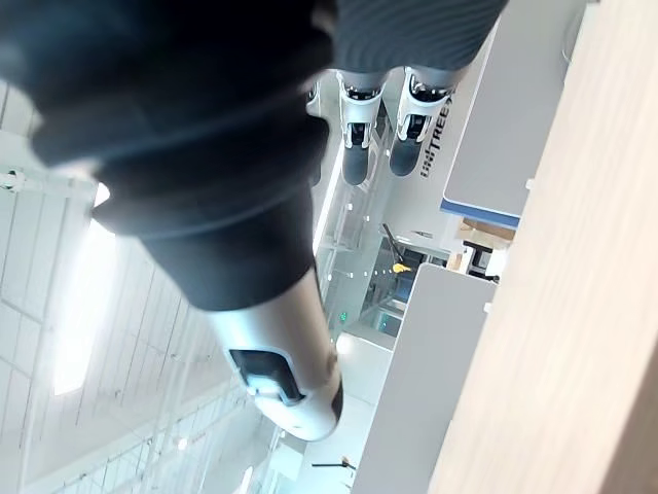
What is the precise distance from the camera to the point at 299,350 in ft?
0.261

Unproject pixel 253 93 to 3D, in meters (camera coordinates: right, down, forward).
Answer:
(-0.009, -0.022, 0.042)

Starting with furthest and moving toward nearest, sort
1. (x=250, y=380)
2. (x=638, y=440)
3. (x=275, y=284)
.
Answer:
(x=638, y=440) → (x=250, y=380) → (x=275, y=284)

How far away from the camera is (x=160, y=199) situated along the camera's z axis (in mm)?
46

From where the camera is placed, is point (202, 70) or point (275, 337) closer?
point (202, 70)

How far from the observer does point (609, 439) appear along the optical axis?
155 millimetres

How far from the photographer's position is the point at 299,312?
0.224ft

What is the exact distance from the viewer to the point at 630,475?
0.491 feet

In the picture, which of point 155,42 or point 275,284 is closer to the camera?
point 155,42

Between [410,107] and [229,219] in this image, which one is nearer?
[229,219]

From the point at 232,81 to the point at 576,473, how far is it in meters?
0.243

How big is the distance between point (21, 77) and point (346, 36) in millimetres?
95

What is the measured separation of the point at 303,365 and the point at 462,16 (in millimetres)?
119

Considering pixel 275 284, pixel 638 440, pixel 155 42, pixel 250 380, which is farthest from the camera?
pixel 638 440

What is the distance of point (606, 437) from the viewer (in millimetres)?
157

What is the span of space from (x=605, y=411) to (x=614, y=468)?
1.07 inches

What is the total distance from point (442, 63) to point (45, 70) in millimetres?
142

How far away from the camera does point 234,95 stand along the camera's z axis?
41 millimetres

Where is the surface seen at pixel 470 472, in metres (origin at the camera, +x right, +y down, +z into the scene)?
(0.149, 0.209, 0.305)

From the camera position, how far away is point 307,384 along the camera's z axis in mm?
103

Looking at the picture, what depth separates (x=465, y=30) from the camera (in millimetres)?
101

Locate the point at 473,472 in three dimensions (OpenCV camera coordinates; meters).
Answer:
(0.149, 0.205, 0.299)
